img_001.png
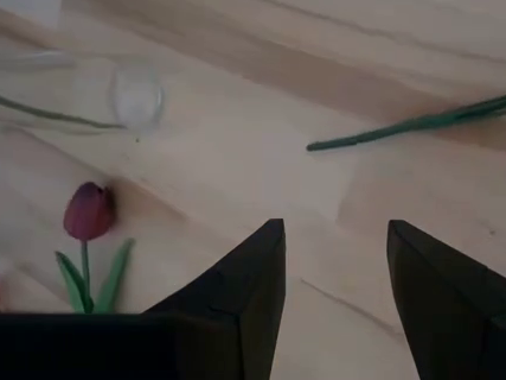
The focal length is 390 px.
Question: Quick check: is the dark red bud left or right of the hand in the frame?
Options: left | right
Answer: left

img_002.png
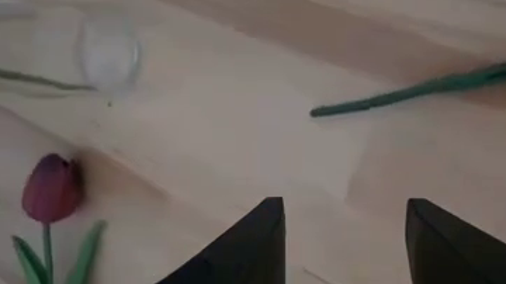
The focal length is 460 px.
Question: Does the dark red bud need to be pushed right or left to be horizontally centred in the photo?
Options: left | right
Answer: right

